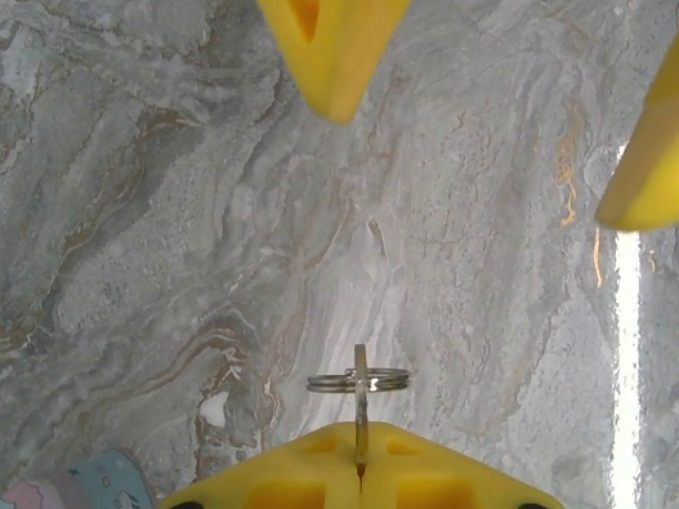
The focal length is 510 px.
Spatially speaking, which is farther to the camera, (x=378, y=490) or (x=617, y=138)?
(x=617, y=138)

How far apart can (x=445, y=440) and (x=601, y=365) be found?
100 mm

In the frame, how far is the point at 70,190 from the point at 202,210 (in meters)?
0.101

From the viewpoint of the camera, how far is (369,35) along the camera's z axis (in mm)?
79

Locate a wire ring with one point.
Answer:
(358, 382)

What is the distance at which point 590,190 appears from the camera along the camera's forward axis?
0.300 metres

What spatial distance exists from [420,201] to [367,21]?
0.244 meters

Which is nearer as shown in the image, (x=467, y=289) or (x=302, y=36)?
(x=302, y=36)

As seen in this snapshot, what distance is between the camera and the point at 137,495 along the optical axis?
0.988 feet

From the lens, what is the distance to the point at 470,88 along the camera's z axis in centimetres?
32.1

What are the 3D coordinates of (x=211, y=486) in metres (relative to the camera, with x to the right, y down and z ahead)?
(-0.017, 0.031, 0.068)

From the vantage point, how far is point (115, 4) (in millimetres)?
374

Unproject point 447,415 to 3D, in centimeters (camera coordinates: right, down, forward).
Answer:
(6.4, 9.5, 29.5)

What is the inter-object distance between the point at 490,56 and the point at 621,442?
0.806 feet

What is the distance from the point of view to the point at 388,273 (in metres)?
0.313

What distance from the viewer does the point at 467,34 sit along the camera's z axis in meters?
0.326

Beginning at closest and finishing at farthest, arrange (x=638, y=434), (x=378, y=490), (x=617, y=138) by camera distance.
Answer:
(x=378, y=490) → (x=638, y=434) → (x=617, y=138)

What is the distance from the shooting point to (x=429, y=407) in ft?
0.975
